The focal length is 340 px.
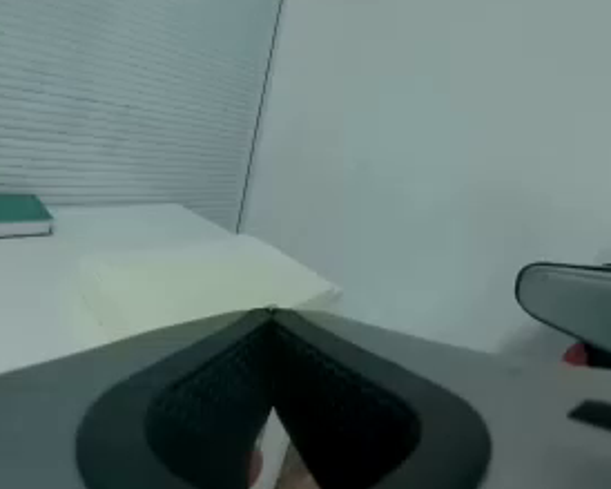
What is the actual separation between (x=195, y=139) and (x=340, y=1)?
702mm

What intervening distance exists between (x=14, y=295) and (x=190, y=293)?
0.266 metres

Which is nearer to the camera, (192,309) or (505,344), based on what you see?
(192,309)

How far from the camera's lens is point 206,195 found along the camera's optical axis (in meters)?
1.106

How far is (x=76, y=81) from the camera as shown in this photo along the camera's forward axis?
0.634 metres

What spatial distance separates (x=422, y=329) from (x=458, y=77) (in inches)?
31.78

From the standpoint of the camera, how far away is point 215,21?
0.847 m

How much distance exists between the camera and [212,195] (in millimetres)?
1124

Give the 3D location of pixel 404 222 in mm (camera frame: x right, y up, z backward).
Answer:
(316, 64, -1074)

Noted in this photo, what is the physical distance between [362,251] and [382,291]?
0.499 ft

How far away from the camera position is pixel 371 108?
1026mm

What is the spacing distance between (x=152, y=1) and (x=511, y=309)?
1.370 meters

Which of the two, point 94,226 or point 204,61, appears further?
point 204,61

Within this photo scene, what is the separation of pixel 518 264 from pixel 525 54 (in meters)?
0.615

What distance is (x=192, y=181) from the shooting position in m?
1.038

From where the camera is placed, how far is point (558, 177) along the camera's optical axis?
84.7 cm

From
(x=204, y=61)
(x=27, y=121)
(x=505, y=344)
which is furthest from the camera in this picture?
(x=505, y=344)

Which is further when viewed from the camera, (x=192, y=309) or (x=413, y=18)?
(x=413, y=18)

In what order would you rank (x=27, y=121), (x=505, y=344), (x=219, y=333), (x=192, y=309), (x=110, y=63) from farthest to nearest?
(x=505, y=344), (x=110, y=63), (x=27, y=121), (x=192, y=309), (x=219, y=333)

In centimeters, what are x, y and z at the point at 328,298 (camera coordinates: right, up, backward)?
(4.5, -10.5, -67.6)

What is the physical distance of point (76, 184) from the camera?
0.747 m

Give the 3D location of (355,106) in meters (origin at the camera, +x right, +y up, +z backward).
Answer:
(0.174, 0.449, -1.042)

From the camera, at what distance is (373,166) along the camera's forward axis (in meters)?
1.071
